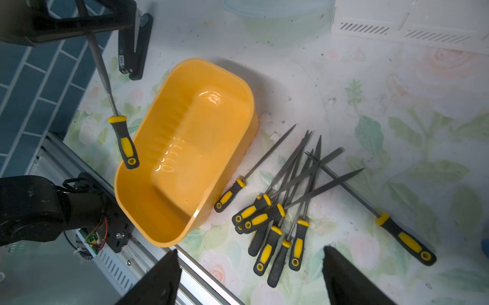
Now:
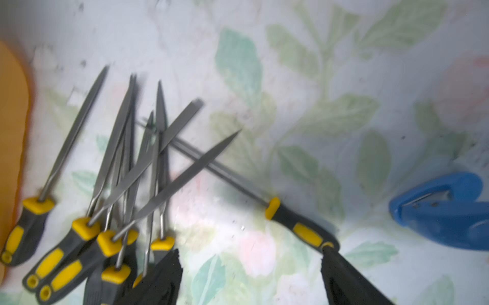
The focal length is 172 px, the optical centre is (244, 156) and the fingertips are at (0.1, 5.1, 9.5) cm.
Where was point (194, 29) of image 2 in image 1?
[345, 114]
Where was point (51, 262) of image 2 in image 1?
[250, 211]
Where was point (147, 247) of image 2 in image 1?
[293, 223]
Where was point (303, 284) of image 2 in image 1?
[400, 286]
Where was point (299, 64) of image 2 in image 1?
[409, 138]
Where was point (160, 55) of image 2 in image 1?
[323, 123]
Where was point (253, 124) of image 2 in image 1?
[373, 166]
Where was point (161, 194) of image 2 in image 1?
[310, 194]
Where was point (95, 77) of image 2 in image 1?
[288, 129]
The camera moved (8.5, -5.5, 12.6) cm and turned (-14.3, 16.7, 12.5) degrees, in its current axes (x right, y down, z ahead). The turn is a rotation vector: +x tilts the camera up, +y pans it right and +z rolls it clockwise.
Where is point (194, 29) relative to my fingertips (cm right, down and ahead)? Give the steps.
Match in image 1: (345, 114)
Lens distortion: small
Without the rotation = (345, 114) rotated by (14.3, -16.7, -12.5) degrees = (278, 56)
Shift in x = 278 - 194 = 84 px
Pixels from centre = 278 - 244 = 34 px
Depth = (focal length · move right - pixels from centre · move ahead) / shift = (172 · 8.5 - 34 · 12.6) / 84 = (1462 - 428.4) / 84 = 1033.6 / 84 = 12.3 cm
Right of the camera ≈ -3.6 cm
Down from the camera ≈ -8.5 cm
From the fingertips = (right, down, depth) - fingertips = (-3.6, -8.5, 12.3) - (0.1, 5.1, 9.5) = (-3.7, -13.6, 2.8) cm
Between the fingers? no
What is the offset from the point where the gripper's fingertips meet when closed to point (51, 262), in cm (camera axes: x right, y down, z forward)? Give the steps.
Match in image 1: (250, 211)
Lens distortion: small
Without the rotation = (250, 211) rotated by (14.3, -16.7, -12.5) degrees = (207, 170)
Shift in x = 207 - 51 = 156 px
Pixels from centre = 207 - 244 = -37 px
Depth = (focal length · move right - pixels from centre · move ahead) / shift = (172 · 8.5 - (-37) · 12.6) / 156 = (1462 - (-466.2)) / 156 = 1928.2 / 156 = 12.4 cm
Right of the camera ≈ -14.0 cm
Down from the camera ≈ 7.2 cm
From the fingertips = (right, down, depth) - fingertips = (-14.0, 7.2, 12.4) - (0.1, 5.1, 9.5) = (-14.1, 2.1, 2.9) cm
Between the fingers? no
